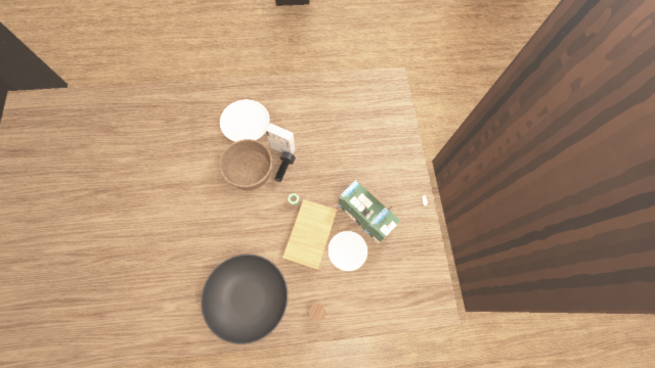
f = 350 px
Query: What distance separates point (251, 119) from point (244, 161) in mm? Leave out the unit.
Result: 125
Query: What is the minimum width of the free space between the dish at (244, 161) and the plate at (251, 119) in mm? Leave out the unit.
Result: 15
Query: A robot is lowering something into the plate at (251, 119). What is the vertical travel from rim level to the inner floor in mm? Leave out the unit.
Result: 7
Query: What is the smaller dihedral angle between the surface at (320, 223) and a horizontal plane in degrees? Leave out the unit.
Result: 0
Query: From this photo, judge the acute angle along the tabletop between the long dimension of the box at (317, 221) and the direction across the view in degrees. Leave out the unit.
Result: 72
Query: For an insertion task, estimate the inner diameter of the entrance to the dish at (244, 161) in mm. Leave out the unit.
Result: 119
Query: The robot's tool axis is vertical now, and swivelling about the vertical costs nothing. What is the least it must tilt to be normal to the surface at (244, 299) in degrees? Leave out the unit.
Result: 0
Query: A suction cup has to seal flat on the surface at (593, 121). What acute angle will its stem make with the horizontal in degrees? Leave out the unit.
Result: 0
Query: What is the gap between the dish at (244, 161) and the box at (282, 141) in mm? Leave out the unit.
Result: 17
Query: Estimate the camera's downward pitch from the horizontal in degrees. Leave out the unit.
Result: 70
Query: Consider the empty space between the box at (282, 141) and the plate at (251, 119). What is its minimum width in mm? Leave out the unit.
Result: 32
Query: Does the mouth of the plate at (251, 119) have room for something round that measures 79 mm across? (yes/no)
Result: yes
